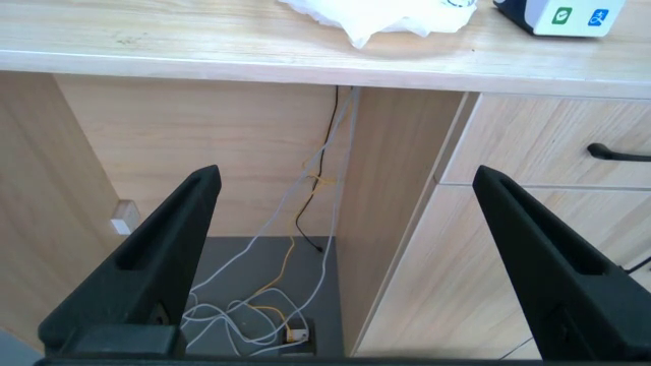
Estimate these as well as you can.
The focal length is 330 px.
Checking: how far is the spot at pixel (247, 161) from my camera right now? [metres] 0.967 m.
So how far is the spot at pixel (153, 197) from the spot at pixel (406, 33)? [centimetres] 95.9 cm.
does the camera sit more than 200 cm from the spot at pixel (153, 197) Nope.
